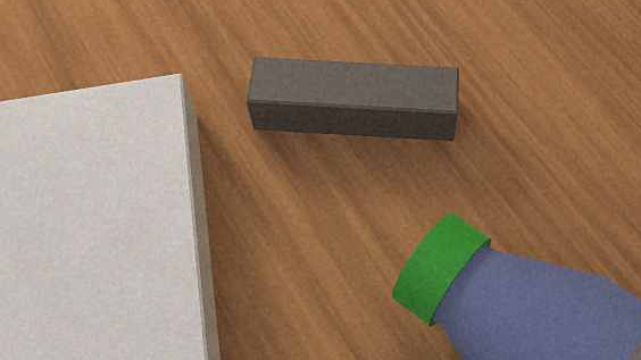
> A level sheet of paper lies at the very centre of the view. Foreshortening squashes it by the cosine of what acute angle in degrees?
27°
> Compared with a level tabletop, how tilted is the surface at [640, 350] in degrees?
11°
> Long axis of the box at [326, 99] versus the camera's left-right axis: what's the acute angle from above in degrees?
6°
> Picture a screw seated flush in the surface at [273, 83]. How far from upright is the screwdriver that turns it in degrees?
0°
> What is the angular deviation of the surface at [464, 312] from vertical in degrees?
43°
